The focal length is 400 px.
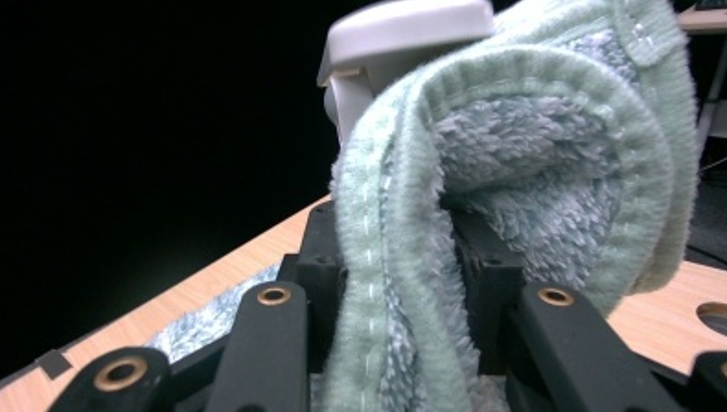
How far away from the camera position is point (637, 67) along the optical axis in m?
0.082

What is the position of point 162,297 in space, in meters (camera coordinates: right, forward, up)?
(-0.263, 0.517, -0.120)

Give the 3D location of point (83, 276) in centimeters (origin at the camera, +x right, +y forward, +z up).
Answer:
(-77.1, 107.7, -19.5)

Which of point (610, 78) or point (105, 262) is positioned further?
point (105, 262)

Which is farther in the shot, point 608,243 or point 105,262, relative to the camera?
point 105,262

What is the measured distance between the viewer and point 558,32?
0.084m

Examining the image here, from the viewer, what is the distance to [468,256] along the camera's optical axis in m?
0.078

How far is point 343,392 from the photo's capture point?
7.1 centimetres

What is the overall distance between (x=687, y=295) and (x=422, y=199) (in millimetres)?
483

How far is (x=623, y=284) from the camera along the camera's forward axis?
88mm

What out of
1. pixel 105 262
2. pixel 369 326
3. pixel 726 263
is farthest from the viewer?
pixel 726 263

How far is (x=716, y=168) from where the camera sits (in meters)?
1.728

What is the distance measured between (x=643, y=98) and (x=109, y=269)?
131.6 centimetres

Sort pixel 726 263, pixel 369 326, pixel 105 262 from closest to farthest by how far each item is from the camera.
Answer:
1. pixel 369 326
2. pixel 105 262
3. pixel 726 263

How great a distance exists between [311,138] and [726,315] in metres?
1.402

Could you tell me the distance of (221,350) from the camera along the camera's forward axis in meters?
0.068

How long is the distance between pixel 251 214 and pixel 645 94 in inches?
57.37

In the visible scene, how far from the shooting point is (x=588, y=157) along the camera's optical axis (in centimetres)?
8.4

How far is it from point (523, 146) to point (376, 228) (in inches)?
1.39

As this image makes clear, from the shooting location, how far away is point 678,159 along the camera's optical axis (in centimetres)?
8.6

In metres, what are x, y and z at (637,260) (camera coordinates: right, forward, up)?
(0.058, 0.086, -0.012)

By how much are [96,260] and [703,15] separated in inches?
80.43

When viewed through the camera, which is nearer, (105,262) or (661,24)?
(661,24)
